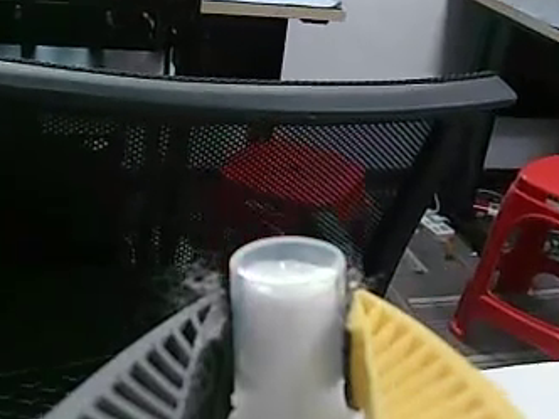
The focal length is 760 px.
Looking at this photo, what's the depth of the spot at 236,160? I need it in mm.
498 millimeters
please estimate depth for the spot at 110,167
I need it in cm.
49 centimeters
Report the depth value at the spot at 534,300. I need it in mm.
1844 millimeters
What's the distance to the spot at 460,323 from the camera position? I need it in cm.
181 centimeters
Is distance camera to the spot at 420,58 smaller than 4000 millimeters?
yes
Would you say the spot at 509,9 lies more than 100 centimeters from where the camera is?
yes
